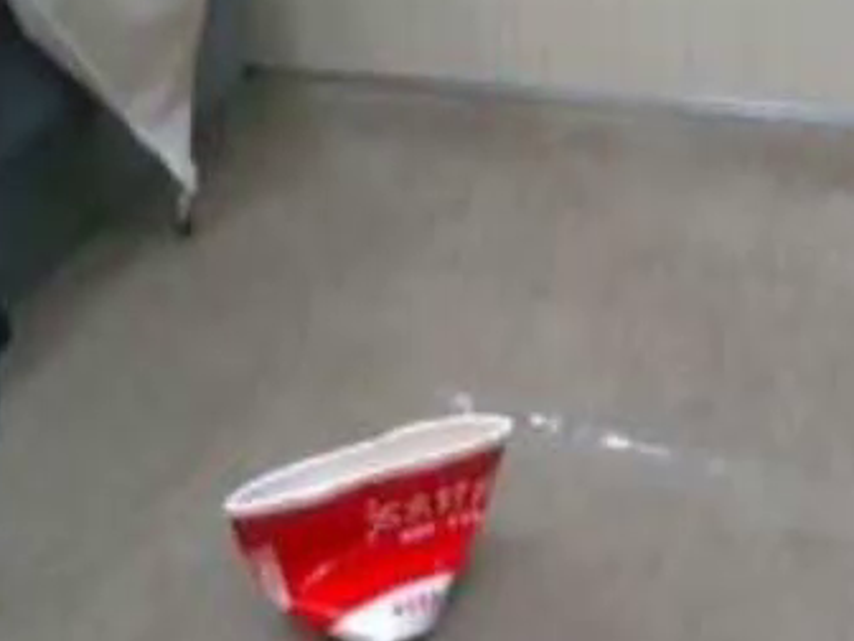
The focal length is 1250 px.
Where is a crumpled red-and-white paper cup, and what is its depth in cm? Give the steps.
Location: (372, 525)
Edge pixels: (258, 584), (487, 507)
Size in pixels = sqrt((487 - 258)^2 + (584 - 507)^2) = 242 px
Actual size: about 13.3 cm
Distance from the camera = focal length * actual size / size in pixels = 1250 * 13.3 / 242 = 68.7 cm
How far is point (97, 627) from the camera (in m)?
0.725
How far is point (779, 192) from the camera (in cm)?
102.1
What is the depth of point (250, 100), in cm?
125.5
